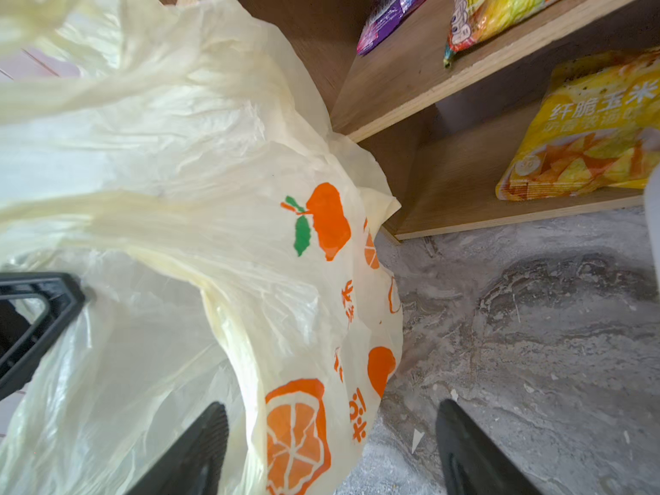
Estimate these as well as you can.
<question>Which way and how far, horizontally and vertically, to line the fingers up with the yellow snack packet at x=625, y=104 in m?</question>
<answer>Right by 0.237 m, then up by 0.083 m.</answer>
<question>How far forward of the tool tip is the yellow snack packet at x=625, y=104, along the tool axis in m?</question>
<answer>0.188 m.</answer>
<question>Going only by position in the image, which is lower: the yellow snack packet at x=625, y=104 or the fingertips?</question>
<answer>The fingertips.</answer>
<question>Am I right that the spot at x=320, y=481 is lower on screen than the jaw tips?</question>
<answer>Yes.</answer>
